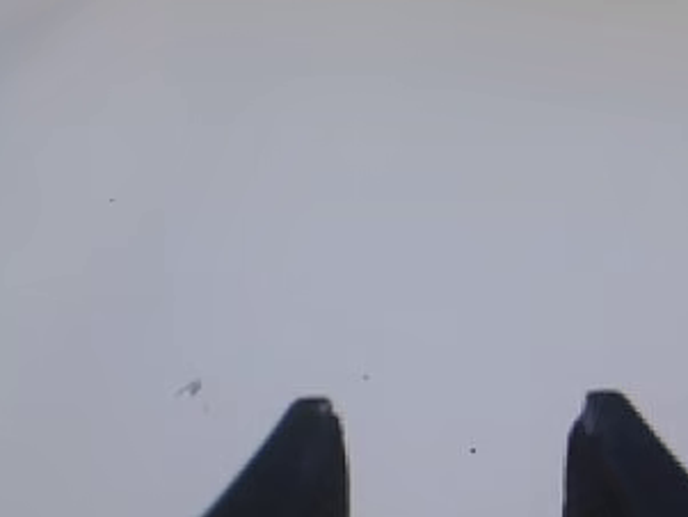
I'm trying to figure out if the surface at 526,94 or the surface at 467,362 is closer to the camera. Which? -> the surface at 467,362
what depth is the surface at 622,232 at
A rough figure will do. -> It's about 0.40 m away.
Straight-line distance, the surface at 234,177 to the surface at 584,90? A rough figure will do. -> Best guess: 0.14 m.
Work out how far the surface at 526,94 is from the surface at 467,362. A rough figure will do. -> The distance is about 0.13 m.
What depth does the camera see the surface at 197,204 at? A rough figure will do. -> Its depth is about 0.42 m.
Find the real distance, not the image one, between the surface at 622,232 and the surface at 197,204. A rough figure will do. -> 0.16 m or so.
